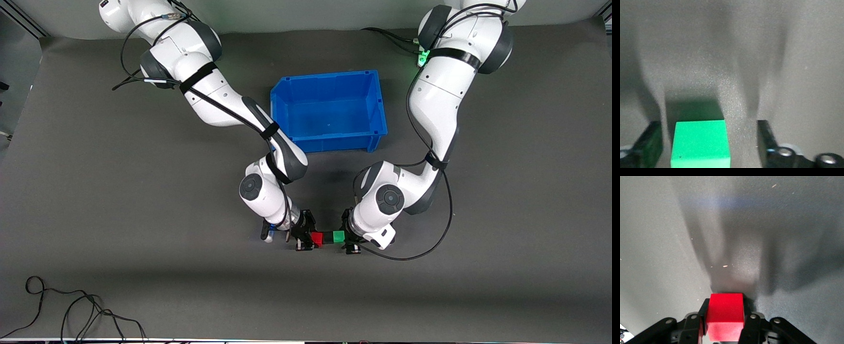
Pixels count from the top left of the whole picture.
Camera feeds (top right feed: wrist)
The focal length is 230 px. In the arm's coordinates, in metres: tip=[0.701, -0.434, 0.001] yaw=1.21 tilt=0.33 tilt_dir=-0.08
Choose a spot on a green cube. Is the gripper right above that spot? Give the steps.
Green cube: at (700, 154)
Where the gripper would land: (709, 140)
Error right in the image ≈ -0.006 m
Error up in the image ≈ 0.018 m, after correcting for the viewing angle (in raw pixels, the point is below the landing spot)
Image right, in the arm's axes = (cos(yaw), sin(yaw)) = (cos(1.21), sin(1.21)) = (0.353, 0.936)
Image up, in the arm's axes = (-sin(yaw), cos(yaw)) = (-0.936, 0.353)
Move = error right × image right + error up × image up = -0.006 × (0.353, 0.936) + 0.018 × (-0.936, 0.353) = (-0.019, 0.001) m
Goal = tip + move = (0.701, -0.434) + (-0.019, 0.001) = (0.682, -0.433) m
Distance to move = √((-0.019)² + 0.001²) = 0.019 m
Lined up (within 0.02 m)? 0.019 < 0.02, so yes
